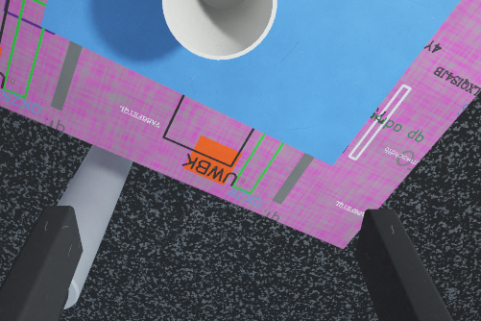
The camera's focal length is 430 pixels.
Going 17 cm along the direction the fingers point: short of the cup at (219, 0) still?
Yes.
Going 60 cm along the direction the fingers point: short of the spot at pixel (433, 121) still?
No.
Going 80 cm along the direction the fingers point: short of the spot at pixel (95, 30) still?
No.
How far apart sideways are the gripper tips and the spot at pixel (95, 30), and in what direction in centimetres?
For the spot at pixel (95, 30): 12.4 cm left.
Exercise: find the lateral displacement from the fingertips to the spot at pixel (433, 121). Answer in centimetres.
Should be 22.8 cm right.
